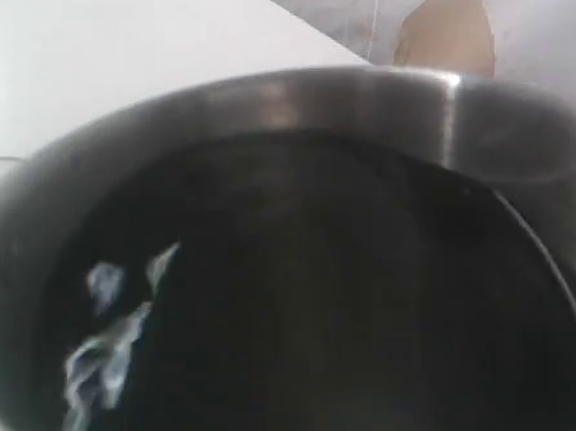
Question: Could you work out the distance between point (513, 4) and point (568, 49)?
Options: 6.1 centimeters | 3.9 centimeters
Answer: 6.1 centimeters

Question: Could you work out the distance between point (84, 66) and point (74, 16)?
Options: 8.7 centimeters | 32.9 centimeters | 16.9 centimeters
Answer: 8.7 centimeters

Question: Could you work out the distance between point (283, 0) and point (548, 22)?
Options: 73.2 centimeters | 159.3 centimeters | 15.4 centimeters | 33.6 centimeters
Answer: 33.6 centimeters

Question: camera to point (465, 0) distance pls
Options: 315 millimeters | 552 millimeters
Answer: 552 millimeters

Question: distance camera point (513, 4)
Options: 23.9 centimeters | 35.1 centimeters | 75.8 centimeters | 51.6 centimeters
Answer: 51.6 centimeters

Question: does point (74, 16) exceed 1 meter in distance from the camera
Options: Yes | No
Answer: No

